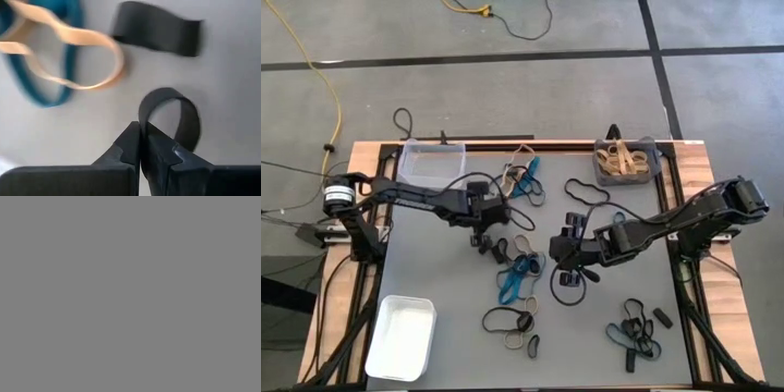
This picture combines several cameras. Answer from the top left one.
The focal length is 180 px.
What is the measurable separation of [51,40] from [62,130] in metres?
0.083

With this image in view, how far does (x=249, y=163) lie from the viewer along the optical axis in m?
0.110

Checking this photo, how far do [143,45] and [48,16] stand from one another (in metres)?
0.076

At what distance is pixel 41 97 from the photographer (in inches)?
6.37

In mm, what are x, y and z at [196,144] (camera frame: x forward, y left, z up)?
(120, -45, -31)

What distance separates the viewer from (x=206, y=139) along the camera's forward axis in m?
0.118

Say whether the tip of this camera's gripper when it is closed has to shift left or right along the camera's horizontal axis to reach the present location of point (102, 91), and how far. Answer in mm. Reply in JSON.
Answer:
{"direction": "left", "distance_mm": 29}

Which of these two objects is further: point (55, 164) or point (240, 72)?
point (55, 164)

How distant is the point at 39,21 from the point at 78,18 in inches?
1.56

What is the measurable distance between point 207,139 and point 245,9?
7.9 centimetres

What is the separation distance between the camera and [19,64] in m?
0.163

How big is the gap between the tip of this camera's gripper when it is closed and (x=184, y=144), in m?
0.035

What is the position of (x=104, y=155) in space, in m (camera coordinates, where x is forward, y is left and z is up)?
(0.065, 0.010, -0.021)

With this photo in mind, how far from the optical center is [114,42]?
11.9cm

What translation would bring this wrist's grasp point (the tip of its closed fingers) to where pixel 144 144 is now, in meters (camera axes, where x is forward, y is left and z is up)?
(-0.022, -0.001, -0.003)

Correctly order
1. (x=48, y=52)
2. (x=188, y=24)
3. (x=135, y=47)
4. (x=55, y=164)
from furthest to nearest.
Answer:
(x=55, y=164) → (x=48, y=52) → (x=135, y=47) → (x=188, y=24)

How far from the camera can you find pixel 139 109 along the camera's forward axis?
130 mm

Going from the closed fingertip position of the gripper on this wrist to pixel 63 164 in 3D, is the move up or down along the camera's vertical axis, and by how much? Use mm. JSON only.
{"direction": "down", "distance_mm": 47}

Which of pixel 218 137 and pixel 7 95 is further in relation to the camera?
pixel 7 95

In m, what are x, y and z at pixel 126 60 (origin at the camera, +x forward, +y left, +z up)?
(0.131, 0.003, 0.028)

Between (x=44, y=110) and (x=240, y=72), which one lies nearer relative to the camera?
(x=240, y=72)

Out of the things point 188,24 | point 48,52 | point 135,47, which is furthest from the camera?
point 48,52

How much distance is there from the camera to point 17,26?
147 mm

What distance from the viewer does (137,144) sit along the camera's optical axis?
75 millimetres

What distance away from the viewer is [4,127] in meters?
0.203

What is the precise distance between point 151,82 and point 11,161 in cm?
20.2

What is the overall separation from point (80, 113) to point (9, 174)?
0.404 feet
